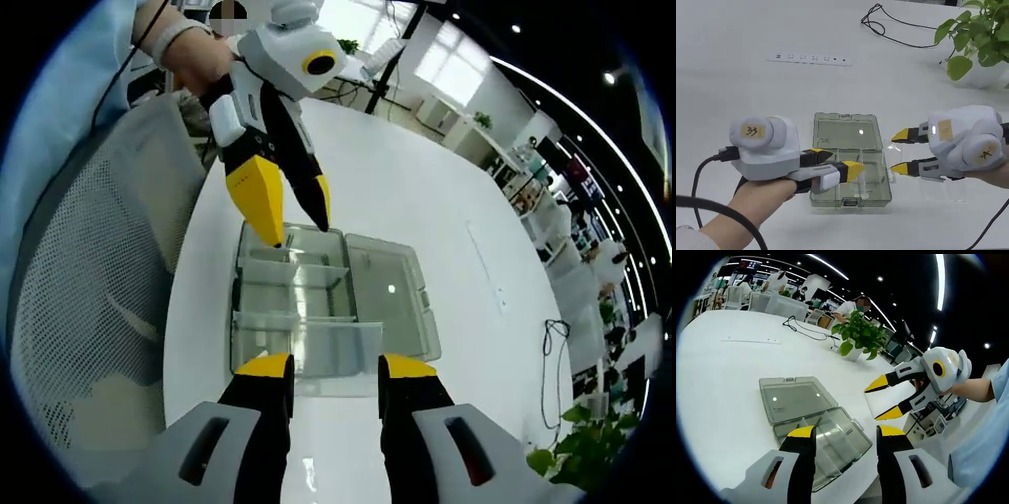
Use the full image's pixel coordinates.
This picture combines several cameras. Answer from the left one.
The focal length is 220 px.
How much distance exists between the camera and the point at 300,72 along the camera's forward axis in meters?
0.124

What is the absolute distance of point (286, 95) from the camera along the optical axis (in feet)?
0.500

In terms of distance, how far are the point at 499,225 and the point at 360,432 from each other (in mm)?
738

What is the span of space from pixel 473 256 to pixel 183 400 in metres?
0.557

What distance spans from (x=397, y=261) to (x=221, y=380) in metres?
0.259

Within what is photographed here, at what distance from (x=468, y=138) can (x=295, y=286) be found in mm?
3783

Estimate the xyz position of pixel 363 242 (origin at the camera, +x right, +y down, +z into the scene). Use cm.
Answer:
(3.4, -1.8, 28.2)

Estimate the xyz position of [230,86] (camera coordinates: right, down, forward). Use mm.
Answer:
(-63, -101, 91)

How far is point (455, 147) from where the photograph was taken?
290.3cm

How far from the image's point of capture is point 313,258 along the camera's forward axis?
0.282 meters

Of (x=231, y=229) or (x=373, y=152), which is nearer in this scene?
(x=231, y=229)

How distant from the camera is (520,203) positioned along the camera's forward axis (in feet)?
8.997

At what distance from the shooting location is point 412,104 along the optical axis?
3689 mm

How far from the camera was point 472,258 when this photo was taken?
423mm

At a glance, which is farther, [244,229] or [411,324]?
[411,324]

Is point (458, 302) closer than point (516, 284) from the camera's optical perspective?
Yes

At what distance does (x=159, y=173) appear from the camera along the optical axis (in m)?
0.204

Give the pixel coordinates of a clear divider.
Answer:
(311, 356)
